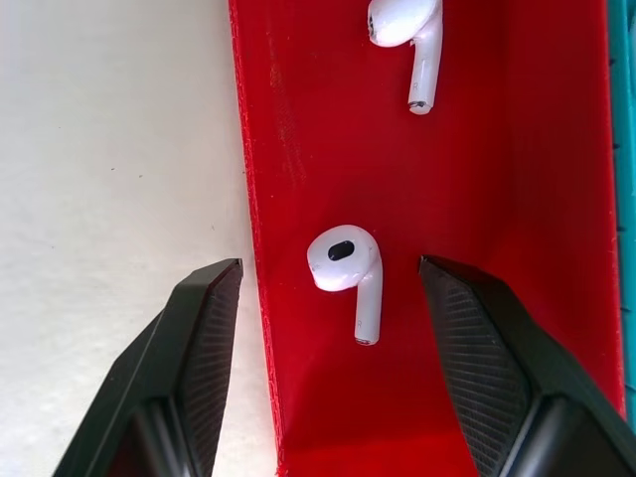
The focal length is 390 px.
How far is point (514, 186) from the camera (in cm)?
10.3
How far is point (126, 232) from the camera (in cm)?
11.1
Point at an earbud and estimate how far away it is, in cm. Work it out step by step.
Location: (343, 257)
Endpoints: (336, 227), (365, 344)
Span in pixels = sqrt((365 - 336)**2 + (344 - 227)**2) = 121 px
Physical span ~ 3.1 cm
Distance from the camera = focal length * physical span / span in pixels = 390 * 3.1 / 121 = 10.0 cm
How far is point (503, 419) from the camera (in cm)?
6.2
